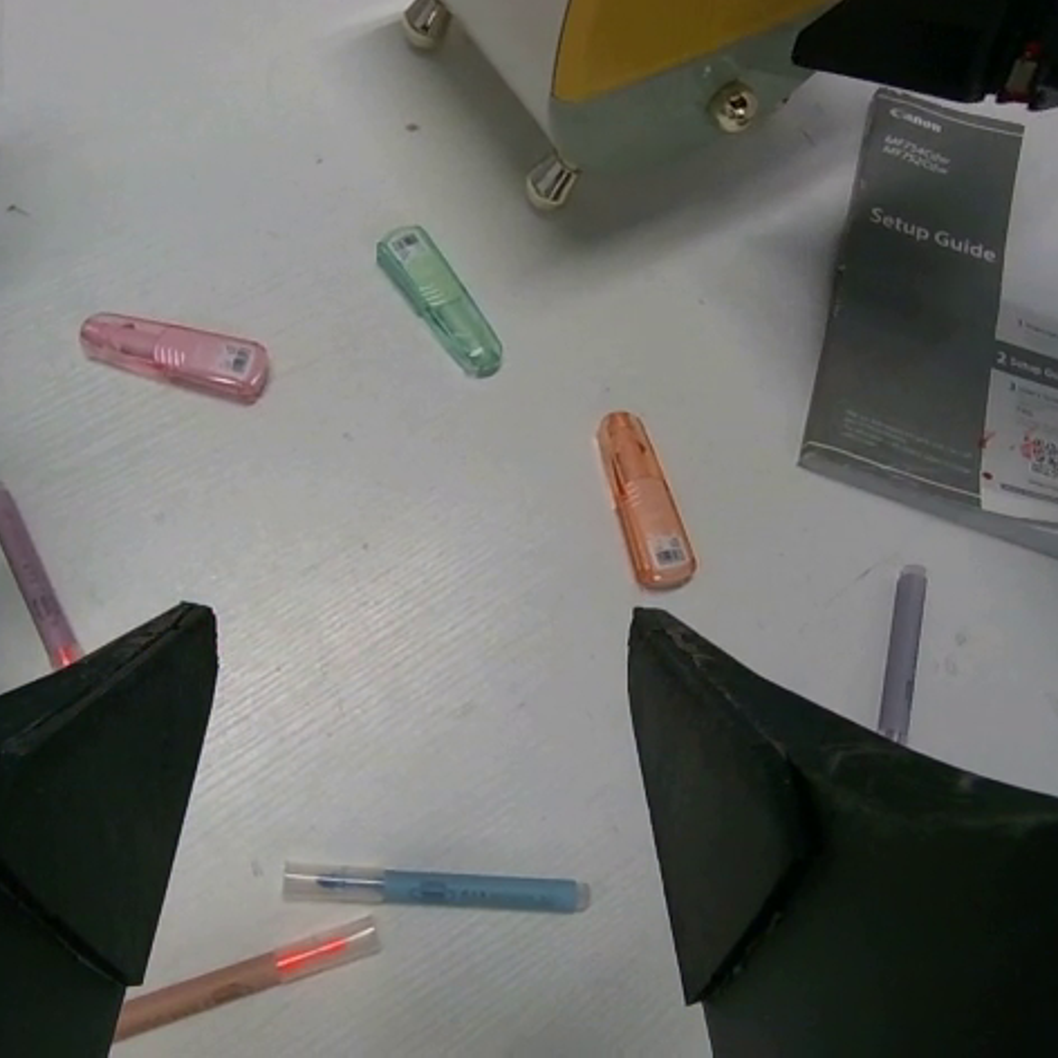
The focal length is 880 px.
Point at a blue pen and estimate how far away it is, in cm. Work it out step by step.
Location: (303, 879)
Endpoints: (286, 880), (588, 898)
Apparent size = √((588 − 286)² + (898 − 880)²) = 303 px
Physical size ≈ 11.9 cm
Distance = focal length × physical size / apparent size = 880 × 11.9 / 303 = 34.6 cm
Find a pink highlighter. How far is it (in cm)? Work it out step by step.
Location: (220, 364)
Endpoints: (81, 330), (268, 376)
Apparent size = √((268 − 81)² + (376 − 330)²) = 193 px
Physical size ≈ 8.8 cm
Distance = focal length × physical size / apparent size = 880 × 8.8 / 193 = 40.1 cm
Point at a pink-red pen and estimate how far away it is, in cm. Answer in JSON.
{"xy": [5, 521], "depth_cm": 36.8}
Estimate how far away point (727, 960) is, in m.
0.095
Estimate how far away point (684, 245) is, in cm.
46.6
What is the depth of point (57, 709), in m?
0.097
